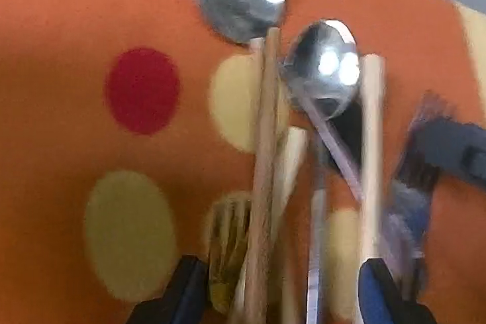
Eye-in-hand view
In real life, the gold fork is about 0.04 meters long.
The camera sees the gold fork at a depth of 0.14 meters.
